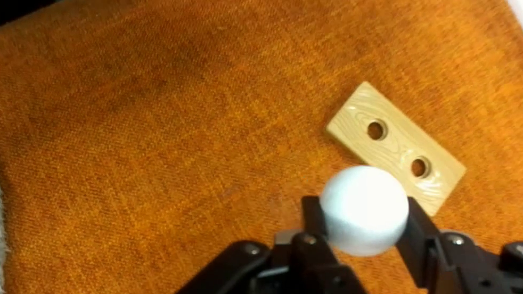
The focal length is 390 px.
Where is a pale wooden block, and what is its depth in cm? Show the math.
Location: (399, 148)
Edges: (343, 104), (451, 192)
Size in the image = sqrt((451 - 343)**2 + (192 - 104)**2) = 139 px
Physical size ~ 8.8 cm
Distance from the camera = focal length * physical size / size in the image = 390 * 8.8 / 139 = 24.7 cm
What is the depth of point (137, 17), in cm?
24.4
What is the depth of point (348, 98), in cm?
25.5
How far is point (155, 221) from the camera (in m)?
0.232
